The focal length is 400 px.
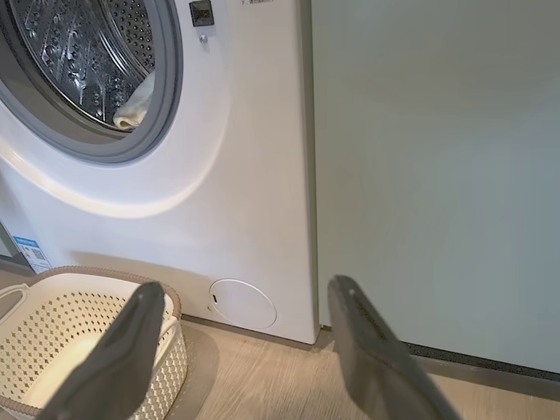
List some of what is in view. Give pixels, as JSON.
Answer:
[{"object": "clothes", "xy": [132, 110]}]

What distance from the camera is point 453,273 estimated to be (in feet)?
1.447

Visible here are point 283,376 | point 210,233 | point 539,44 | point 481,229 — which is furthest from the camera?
point 283,376

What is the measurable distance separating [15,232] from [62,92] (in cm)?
29.8

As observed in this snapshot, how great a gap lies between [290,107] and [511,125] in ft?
0.611

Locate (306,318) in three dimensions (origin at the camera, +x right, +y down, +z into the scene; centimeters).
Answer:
(3.7, 15.7, 56.7)

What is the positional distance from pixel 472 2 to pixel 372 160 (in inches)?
5.74

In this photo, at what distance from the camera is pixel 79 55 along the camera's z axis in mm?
647

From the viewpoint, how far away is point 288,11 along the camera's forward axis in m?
0.342

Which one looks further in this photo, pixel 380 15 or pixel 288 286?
pixel 288 286

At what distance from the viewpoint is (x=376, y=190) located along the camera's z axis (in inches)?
16.25

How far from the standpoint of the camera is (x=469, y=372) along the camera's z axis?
0.567 m

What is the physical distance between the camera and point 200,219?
51.9cm

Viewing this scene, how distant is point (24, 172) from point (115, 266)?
20.4 centimetres

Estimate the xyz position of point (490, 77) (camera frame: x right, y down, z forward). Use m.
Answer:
(0.161, -0.102, 0.326)

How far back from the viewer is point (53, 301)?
624mm

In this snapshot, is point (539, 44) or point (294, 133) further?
point (294, 133)

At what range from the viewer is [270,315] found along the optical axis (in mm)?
589
